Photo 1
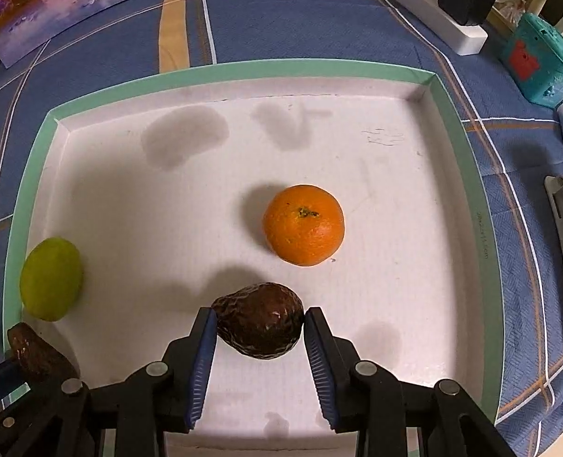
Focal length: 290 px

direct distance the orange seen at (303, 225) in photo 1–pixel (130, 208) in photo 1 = 4.3 inches
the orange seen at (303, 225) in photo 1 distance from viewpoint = 4.8 inches
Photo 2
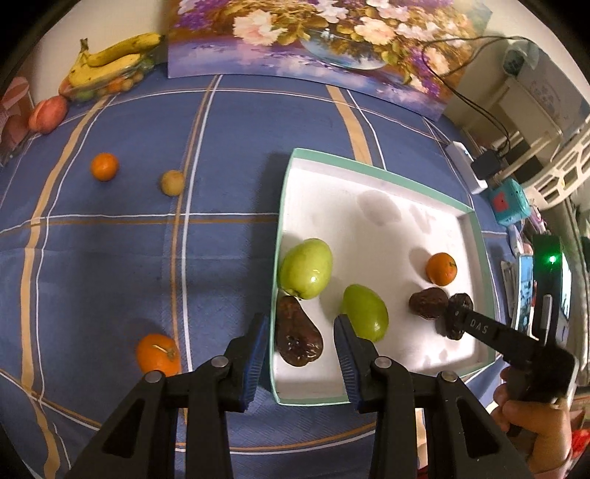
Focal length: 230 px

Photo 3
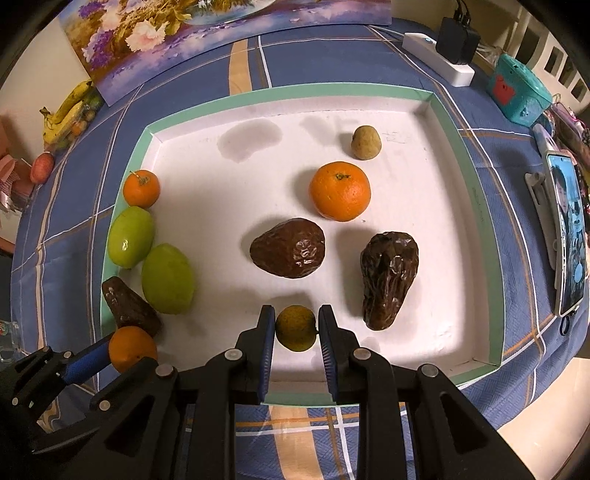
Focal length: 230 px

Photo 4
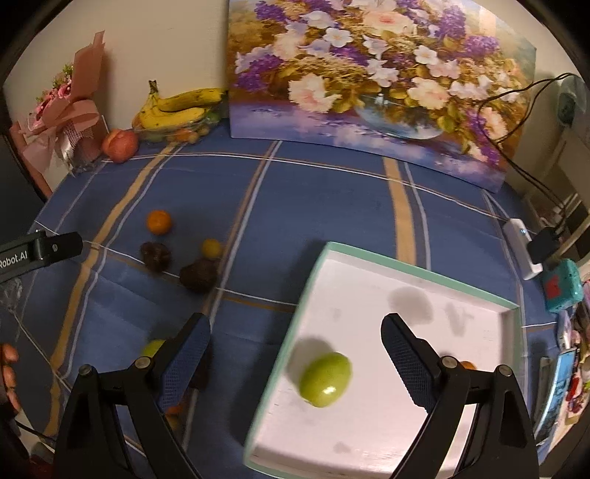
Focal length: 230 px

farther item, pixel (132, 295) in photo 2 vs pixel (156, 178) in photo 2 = pixel (156, 178) in photo 2
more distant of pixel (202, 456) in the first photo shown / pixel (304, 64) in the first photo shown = pixel (304, 64) in the first photo shown
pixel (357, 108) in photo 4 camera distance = 12.2 inches
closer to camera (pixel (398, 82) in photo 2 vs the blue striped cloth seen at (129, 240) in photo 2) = the blue striped cloth seen at (129, 240) in photo 2
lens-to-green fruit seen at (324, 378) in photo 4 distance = 6.0 inches
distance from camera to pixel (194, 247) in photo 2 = 7.2 inches
